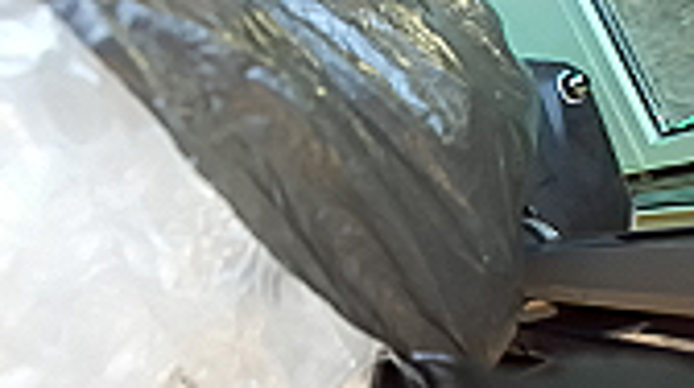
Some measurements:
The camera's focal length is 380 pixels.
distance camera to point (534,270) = 243mm
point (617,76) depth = 778mm
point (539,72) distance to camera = 581mm
